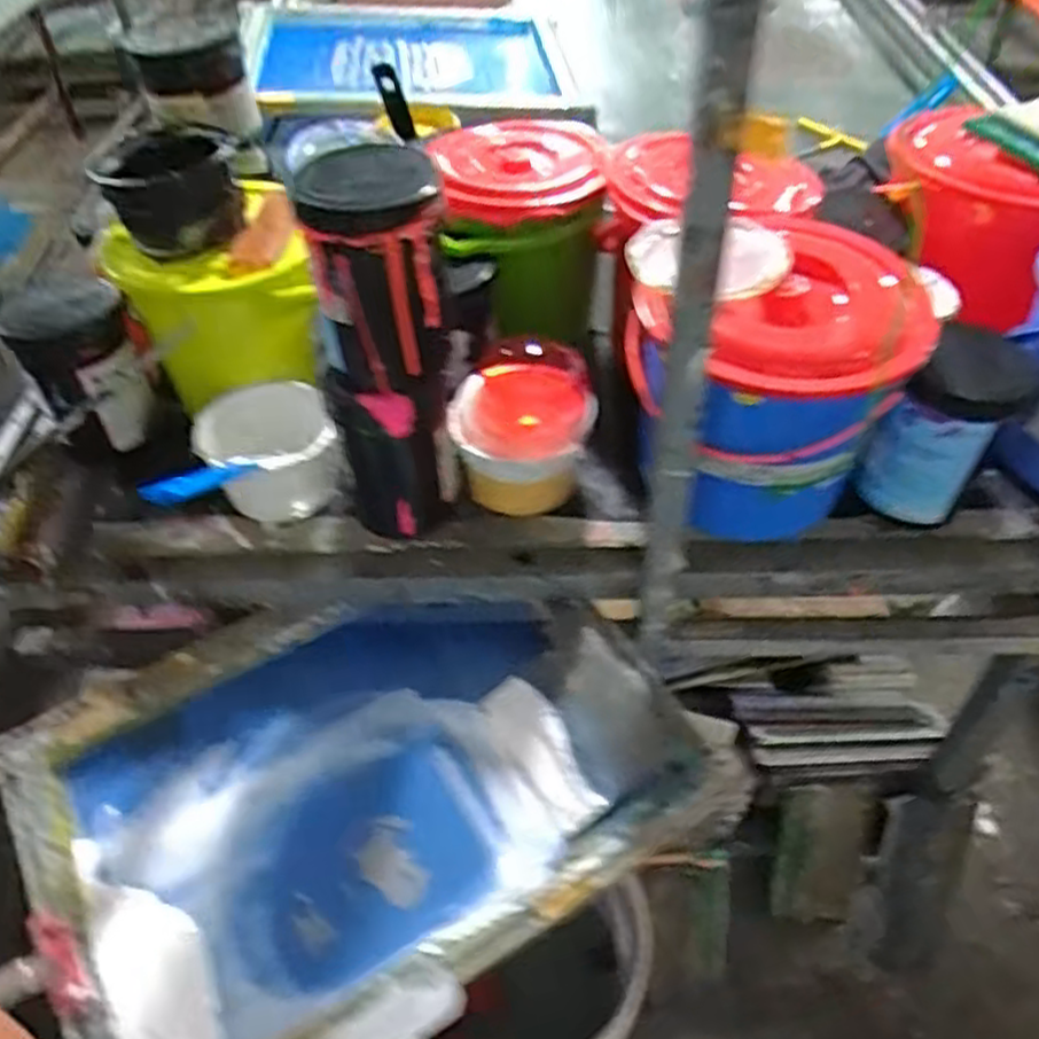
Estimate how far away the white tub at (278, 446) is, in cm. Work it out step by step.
Endpoints: (193, 452), (342, 452)
Actual size ~ 14.6 cm
Apparent size = 342 - 193 = 149 px
Focal length ~ 870 px
Depth = focal length * actual size / apparent size = 870 * 14.6 / 149 = 85.2 cm
